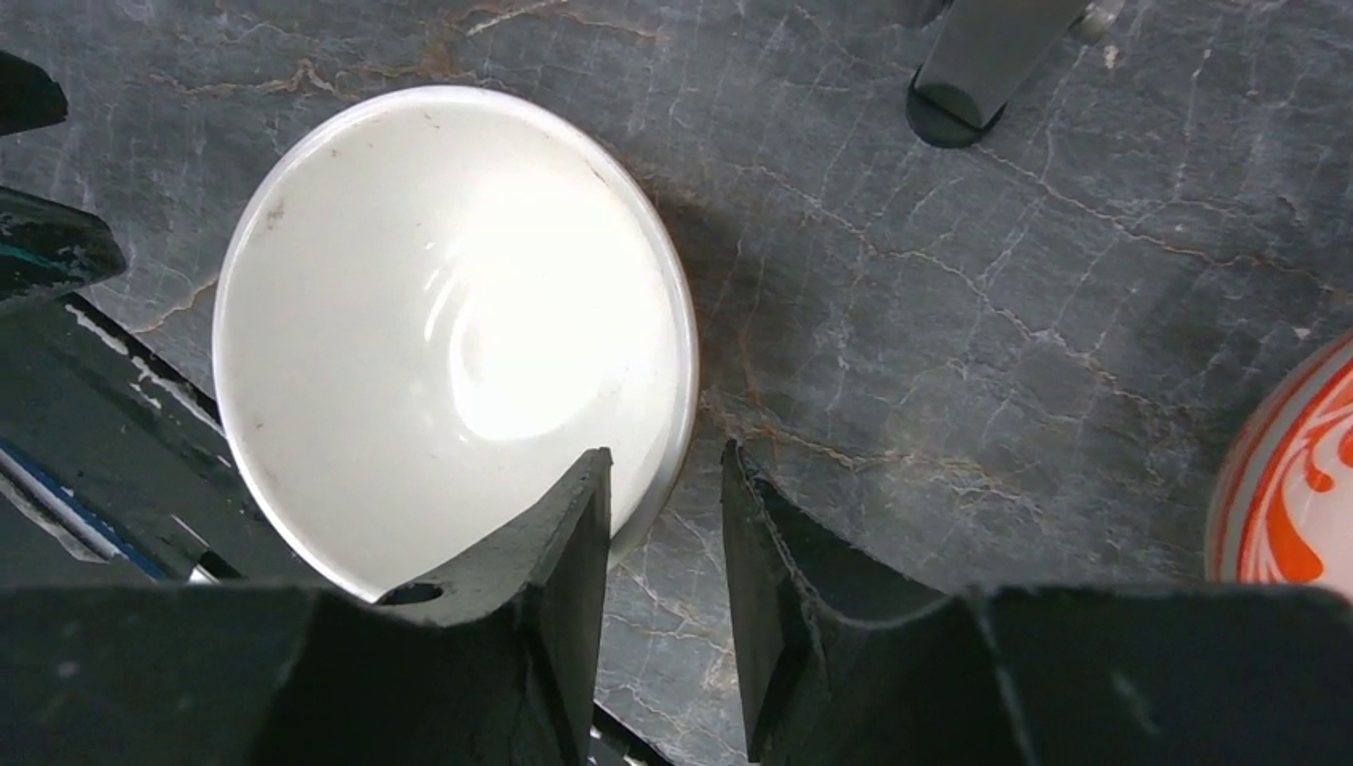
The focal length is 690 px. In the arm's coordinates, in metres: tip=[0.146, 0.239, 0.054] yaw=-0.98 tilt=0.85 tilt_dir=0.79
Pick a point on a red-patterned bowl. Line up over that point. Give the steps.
Red-patterned bowl: pixel (1289, 430)
Where the gripper would land: (665, 462)
Offset right in the picture ≈ 0.109 m
Offset up in the picture ≈ 0.011 m
Picture right, in the arm's axes = (cos(yaw), sin(yaw)) = (cos(-0.98), sin(-0.98)) = (0.557, -0.830)
Picture up, in the arm's axes = (-sin(yaw), cos(yaw)) = (0.830, 0.557)
Move = offset right · picture right + offset up · picture up = 0.109 · (0.557, -0.830) + 0.011 · (0.830, 0.557) = (0.070, -0.084) m
Goal = tip + move = (0.146, 0.239) + (0.070, -0.084) = (0.216, 0.155) m
Distance to move = √(0.070² + (-0.084)²) = 0.109 m
Lined up before moving (within 0.02 m)? 0.109 ≥ 0.02, so no
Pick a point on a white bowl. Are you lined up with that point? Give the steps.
White bowl: pixel (453, 331)
Where the gripper would land: (665, 462)
Offset right in the picture ≈ -0.068 m
Offset up in the picture ≈ 0.030 m
Picture right, in the arm's axes = (cos(yaw), sin(yaw)) = (cos(-0.98), sin(-0.98)) = (0.557, -0.830)
Picture up, in the arm's axes = (-sin(yaw), cos(yaw)) = (0.830, 0.557)
Move = offset right · picture right + offset up · picture up = -0.068 · (0.557, -0.830) + 0.030 · (0.830, 0.557) = (-0.013, 0.073) m
Goal = tip + move = (0.146, 0.239) + (-0.013, 0.073) = (0.133, 0.312) m
Distance to move = √((-0.013)² + 0.073²) = 0.074 m
Lined up (within 0.02 m)? 0.074 ≥ 0.02, so no
